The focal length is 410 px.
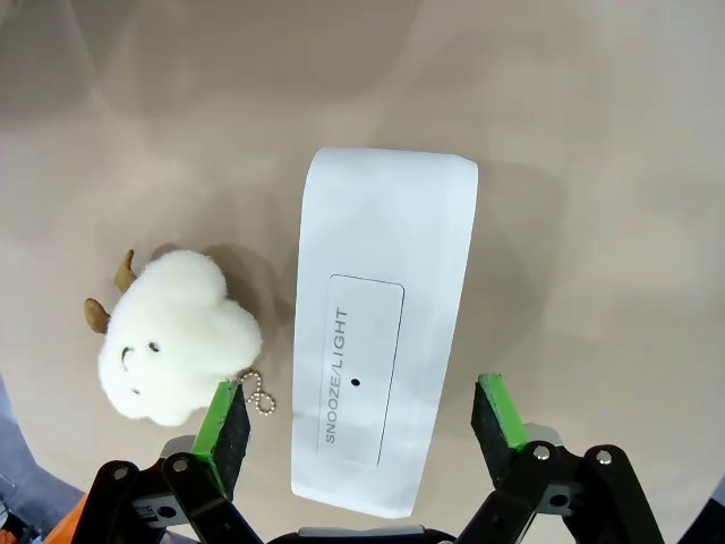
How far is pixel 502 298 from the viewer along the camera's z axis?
181 mm

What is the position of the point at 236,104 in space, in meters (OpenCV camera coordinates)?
(-0.058, -0.079, 0.171)

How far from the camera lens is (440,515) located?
0.222m

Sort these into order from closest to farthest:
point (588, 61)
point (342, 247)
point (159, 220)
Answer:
point (342, 247)
point (588, 61)
point (159, 220)

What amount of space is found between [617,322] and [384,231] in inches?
5.62

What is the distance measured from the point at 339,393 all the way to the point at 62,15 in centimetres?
26.7

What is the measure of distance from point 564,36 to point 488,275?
116 millimetres

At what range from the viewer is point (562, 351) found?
7.26 inches

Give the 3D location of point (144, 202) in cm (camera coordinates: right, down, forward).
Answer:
(-11.2, -3.9, 19.0)

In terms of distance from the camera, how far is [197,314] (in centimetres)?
16.4

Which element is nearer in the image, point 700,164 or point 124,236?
point 700,164

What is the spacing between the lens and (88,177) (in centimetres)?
19.0

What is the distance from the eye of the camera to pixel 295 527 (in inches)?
9.46

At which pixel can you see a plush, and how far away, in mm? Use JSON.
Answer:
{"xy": [176, 340], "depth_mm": 159}

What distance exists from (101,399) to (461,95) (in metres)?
0.282

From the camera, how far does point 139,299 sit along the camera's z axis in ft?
0.515

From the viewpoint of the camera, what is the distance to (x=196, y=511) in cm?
7.3

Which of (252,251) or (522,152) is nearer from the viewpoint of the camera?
(522,152)
